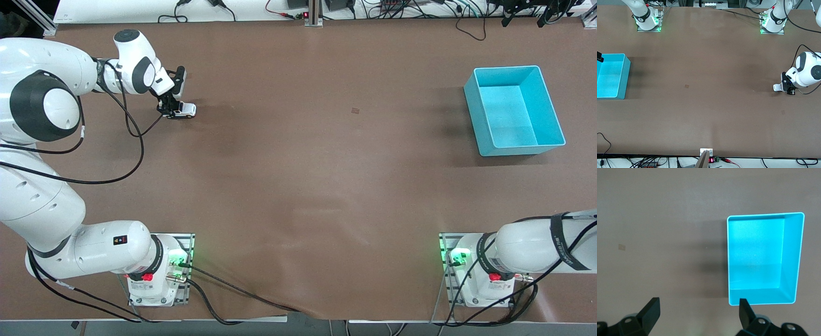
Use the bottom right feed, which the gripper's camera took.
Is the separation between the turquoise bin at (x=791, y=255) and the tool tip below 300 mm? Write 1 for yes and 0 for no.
0
